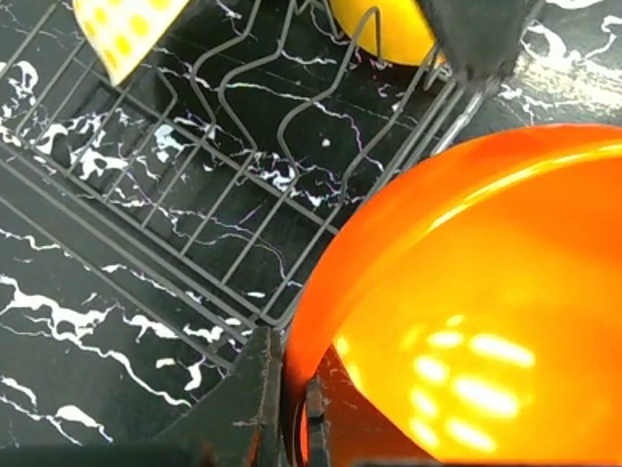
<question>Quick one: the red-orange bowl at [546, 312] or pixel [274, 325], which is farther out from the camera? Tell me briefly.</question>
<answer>That would be pixel [274, 325].</answer>
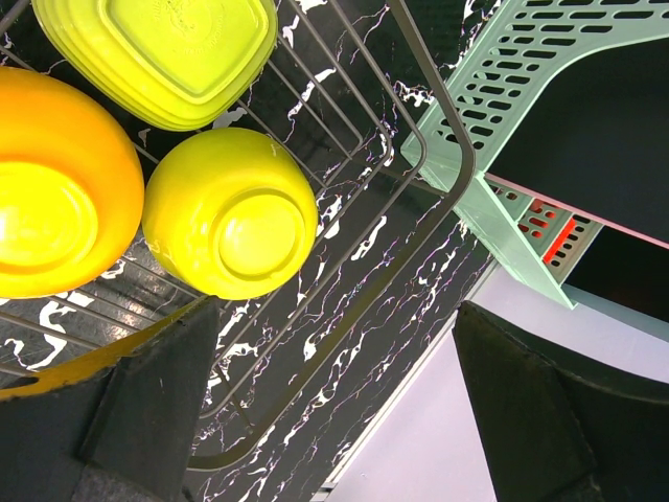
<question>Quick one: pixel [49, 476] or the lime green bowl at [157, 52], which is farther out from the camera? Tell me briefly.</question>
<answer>That would be the lime green bowl at [157, 52].</answer>
